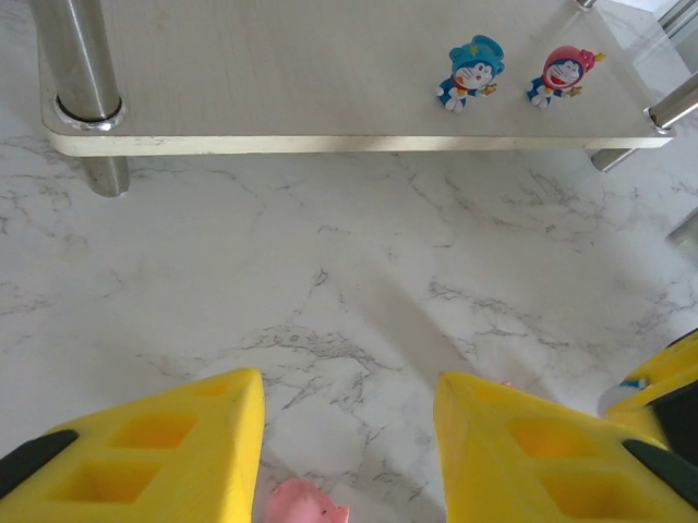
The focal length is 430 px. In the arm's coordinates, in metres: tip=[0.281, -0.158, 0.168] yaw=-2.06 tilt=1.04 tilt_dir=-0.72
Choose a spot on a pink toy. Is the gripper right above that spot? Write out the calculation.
Pink toy: pixel (304, 502)
Going straight down, the gripper lands at: (246, 441)
Gap right in the picture: about 0.027 m
Gap up in the picture: about -0.029 m
Picture right, in the arm's axes = (cos(yaw), sin(yaw)) = (cos(-2.06), sin(-2.06)) = (-0.470, -0.883)
Picture up, in the arm's axes = (-sin(yaw), cos(yaw)) = (0.883, -0.470)
Move = gap right * picture right + gap up * picture up = 0.027 * (-0.470, -0.883) + (-0.029) * (0.883, -0.470) = (-0.038, -0.010) m
Goal = tip + move = (0.281, -0.158) + (-0.038, -0.010) = (0.243, -0.168) m
Distance to move = sqrt((-0.038)^2 + (-0.010)^2) = 0.039 m
Lined up (within 0.02 m)? 0.039 >= 0.02, so no
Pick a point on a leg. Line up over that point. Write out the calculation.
Leg: pixel (76, 55)
Going straight down, the gripper lands at: (246, 441)
Gap right in the picture: about -0.100 m
Gap up in the picture: about 0.131 m
Picture right, in the arm's axes = (cos(yaw), sin(yaw)) = (cos(-2.06), sin(-2.06)) = (-0.470, -0.883)
Picture up, in the arm's axes = (-sin(yaw), cos(yaw)) = (0.883, -0.470)
Move = gap right * picture right + gap up * picture up = -0.100 * (-0.470, -0.883) + 0.131 * (0.883, -0.470) = (0.163, 0.027) m
Goal = tip + move = (0.281, -0.158) + (0.163, 0.027) = (0.444, -0.131) m
Distance to move = sqrt(0.163^2 + 0.027^2) = 0.165 m
Lined up before moving (within 0.02 m)? 0.165 >= 0.02, so no
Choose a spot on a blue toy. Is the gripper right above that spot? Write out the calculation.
Blue toy: pixel (472, 72)
Going straight down, the gripper lands at: (246, 441)
Gap right in the picture: about 0.099 m
Gap up in the picture: about 0.211 m
Picture right, in the arm's axes = (cos(yaw), sin(yaw)) = (cos(-2.06), sin(-2.06)) = (-0.470, -0.883)
Picture up, in the arm's axes = (-sin(yaw), cos(yaw)) = (0.883, -0.470)
Move = gap right * picture right + gap up * picture up = 0.099 * (-0.470, -0.883) + 0.211 * (0.883, -0.470) = (0.140, -0.187) m
Goal = tip + move = (0.281, -0.158) + (0.140, -0.187) = (0.421, -0.345) m
Distance to move = sqrt(0.140^2 + (-0.187)^2) = 0.234 m
Lined up (within 0.02 m)? 0.234 >= 0.02, so no
